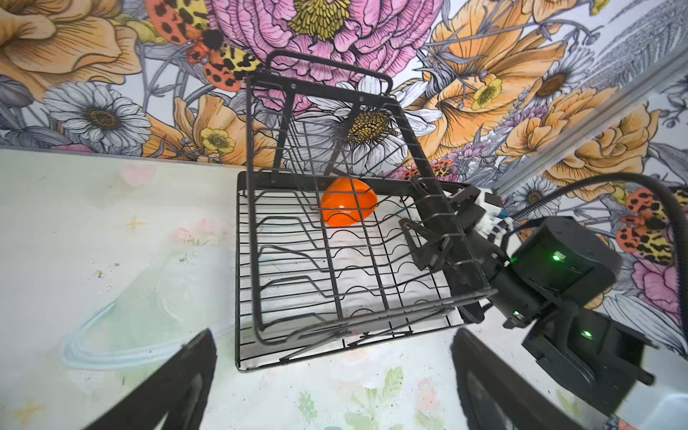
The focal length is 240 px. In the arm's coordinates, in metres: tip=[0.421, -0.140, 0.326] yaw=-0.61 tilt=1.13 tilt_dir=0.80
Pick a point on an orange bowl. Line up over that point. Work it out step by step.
Orange bowl: pixel (335, 211)
Going straight down, the gripper lands at: (261, 384)
Gap right in the image ~ 0.094 m
Gap up in the image ~ 0.258 m
Image right, in the arm's axes = (cos(yaw), sin(yaw)) = (cos(-0.61), sin(-0.61)) = (0.820, -0.573)
Image up, in the arm's axes = (-sin(yaw), cos(yaw)) = (0.573, 0.820)
Move = gap right * image right + gap up * image up = 0.094 * (0.820, -0.573) + 0.258 * (0.573, 0.820) = (0.225, 0.158) m
Target = tip + move = (0.421, -0.140) + (0.225, 0.158) = (0.646, 0.018) m
Distance to move = sqrt(0.225**2 + 0.158**2) = 0.275 m
Lined up to begin with (within 0.02 m)? 0.275 >= 0.02, so no
